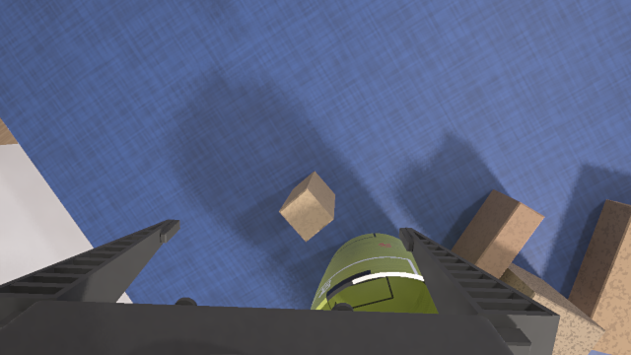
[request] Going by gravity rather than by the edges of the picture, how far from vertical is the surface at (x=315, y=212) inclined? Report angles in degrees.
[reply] 90
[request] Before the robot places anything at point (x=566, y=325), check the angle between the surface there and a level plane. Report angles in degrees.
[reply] 0
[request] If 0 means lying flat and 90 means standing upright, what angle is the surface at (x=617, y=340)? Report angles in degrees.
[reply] 0
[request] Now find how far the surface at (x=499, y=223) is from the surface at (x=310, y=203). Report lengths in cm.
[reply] 11
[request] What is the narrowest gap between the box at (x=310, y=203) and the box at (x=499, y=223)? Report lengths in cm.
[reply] 9
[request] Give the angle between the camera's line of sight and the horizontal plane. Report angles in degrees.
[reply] 80
